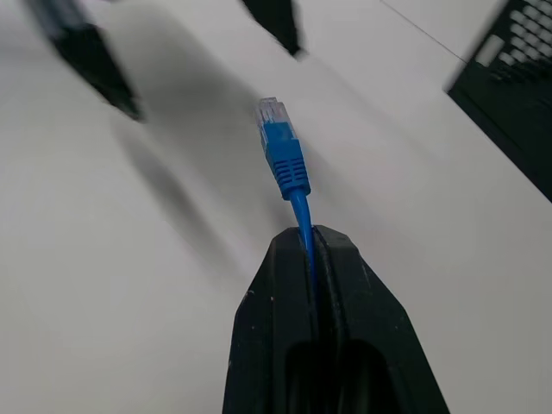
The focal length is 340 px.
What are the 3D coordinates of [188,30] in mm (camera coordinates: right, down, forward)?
(-62, -132, 253)

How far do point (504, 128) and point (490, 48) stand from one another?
0.177 ft

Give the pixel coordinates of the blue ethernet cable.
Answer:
[283,150]

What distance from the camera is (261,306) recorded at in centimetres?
6.5

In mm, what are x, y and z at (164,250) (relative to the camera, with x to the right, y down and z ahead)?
(-52, 21, 165)

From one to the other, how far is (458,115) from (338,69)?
9.6 cm

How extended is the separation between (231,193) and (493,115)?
19.1cm

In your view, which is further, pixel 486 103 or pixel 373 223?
pixel 486 103

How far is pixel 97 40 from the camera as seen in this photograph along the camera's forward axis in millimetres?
130

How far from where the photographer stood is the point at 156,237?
6.59 inches

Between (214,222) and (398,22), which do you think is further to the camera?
(398,22)

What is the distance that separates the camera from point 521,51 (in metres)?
0.21

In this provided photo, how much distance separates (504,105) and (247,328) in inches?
9.73

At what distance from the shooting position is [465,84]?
0.809 feet

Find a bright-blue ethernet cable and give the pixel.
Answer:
(297,203)

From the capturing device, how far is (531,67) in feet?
0.67

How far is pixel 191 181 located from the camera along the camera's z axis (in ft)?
0.61

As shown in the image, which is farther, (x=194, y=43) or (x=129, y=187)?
(x=194, y=43)

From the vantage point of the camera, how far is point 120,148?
7.52 inches
